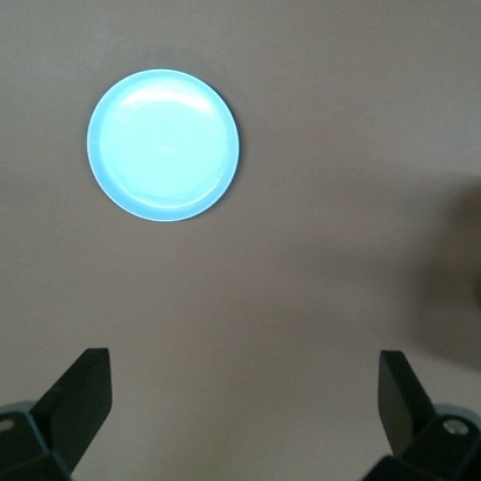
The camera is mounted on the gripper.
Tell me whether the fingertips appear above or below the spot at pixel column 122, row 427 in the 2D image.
Above
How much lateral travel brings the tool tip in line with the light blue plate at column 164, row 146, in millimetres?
127 millimetres to the left
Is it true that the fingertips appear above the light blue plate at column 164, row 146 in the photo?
No
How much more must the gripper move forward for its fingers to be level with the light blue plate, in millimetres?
416 millimetres
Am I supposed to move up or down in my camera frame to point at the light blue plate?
Up
